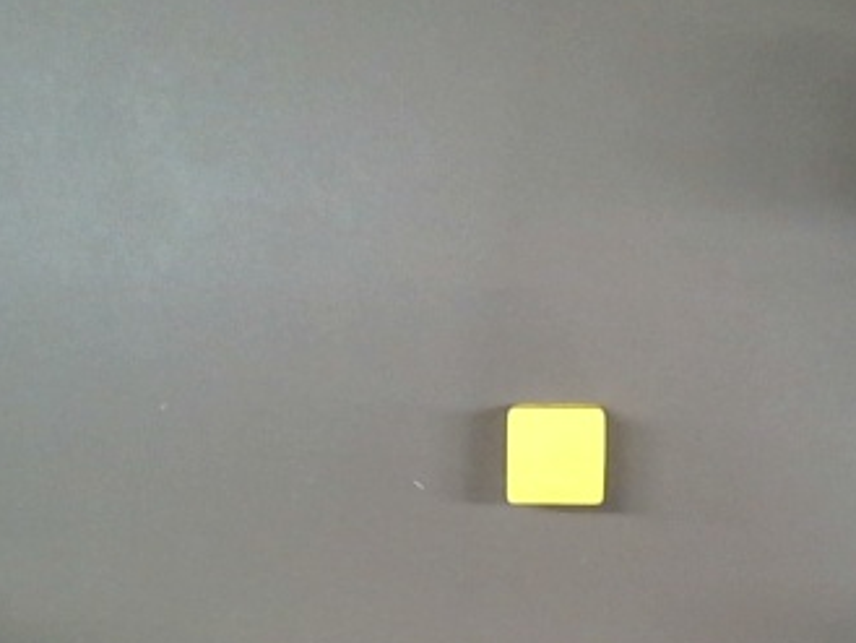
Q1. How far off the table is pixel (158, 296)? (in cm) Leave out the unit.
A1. 0.0

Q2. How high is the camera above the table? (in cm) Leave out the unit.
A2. 56.4

